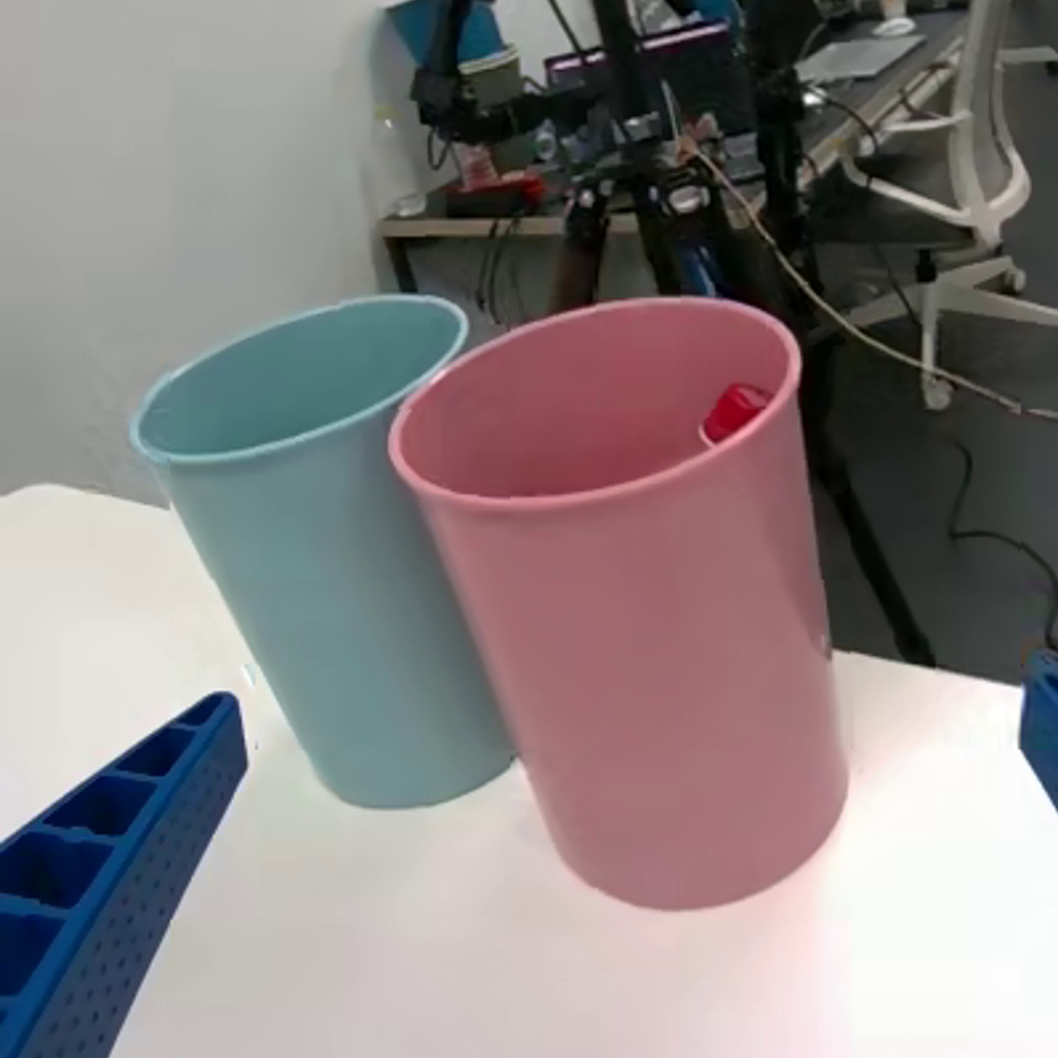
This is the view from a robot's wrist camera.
object width the pink bin at (641,626) (centimeters): 14
the light blue bin at (336,554) → the pink bin at (641,626) length (centimeters): 16
real length of the pink bin at (641,626) (centimeters): 27
farther from camera (the pink bin at (641,626) vs the light blue bin at (336,554)): light blue bin
